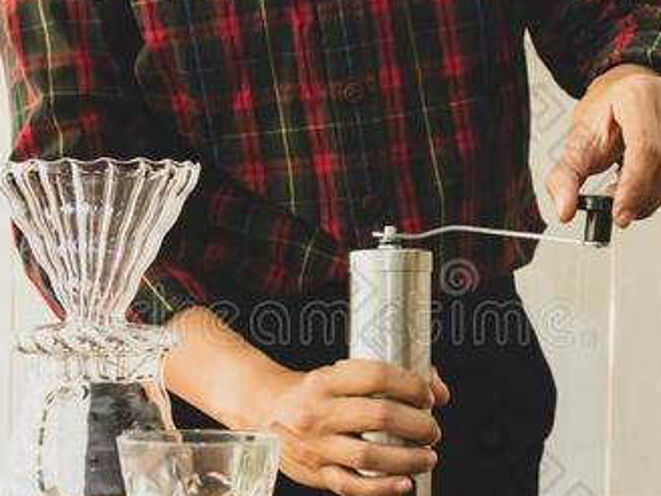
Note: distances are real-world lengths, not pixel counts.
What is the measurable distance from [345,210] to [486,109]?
0.17 metres

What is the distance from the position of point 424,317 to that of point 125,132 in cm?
53

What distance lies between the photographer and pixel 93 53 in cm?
121

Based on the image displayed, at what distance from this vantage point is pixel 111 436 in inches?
29.2

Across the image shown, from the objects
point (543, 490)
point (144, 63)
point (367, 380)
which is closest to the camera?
point (367, 380)

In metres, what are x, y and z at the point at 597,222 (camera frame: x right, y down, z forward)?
(0.15, -0.01, 0.80)

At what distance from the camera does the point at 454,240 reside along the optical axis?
1.27 m

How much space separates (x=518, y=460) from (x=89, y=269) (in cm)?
66

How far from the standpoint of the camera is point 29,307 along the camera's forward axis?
1675 millimetres

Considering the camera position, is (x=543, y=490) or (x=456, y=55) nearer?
(x=456, y=55)

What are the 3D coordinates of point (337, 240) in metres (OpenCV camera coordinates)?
(0.01, -0.01, 1.24)

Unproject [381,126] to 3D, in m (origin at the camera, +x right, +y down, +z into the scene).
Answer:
(0.05, -0.11, 1.24)

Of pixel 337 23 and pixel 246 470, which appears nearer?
pixel 246 470

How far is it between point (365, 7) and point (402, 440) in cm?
56

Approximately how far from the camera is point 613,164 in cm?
102

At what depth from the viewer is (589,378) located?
1.63 metres

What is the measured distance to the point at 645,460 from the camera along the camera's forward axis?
164 centimetres

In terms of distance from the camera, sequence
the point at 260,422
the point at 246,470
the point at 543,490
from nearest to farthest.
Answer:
the point at 246,470 → the point at 260,422 → the point at 543,490

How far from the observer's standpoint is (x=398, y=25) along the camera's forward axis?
1243mm

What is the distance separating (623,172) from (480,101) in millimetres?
333

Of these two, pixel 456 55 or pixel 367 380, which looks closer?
pixel 367 380

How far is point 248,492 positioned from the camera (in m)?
0.64

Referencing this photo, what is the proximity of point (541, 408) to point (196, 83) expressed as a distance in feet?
1.53
